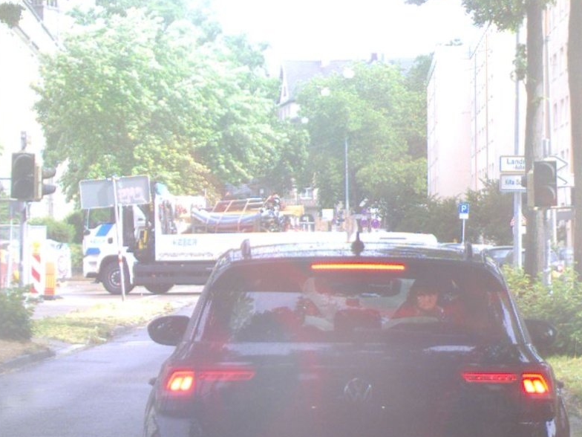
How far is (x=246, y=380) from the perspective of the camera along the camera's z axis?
32.3 ft

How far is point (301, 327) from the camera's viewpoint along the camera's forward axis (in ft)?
32.2

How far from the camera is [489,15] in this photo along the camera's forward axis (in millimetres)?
45015

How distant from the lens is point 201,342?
9.94 m

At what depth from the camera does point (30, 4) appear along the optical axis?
37678 millimetres

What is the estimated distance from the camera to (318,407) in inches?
385

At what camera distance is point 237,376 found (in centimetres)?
990

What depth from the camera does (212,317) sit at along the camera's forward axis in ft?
32.5
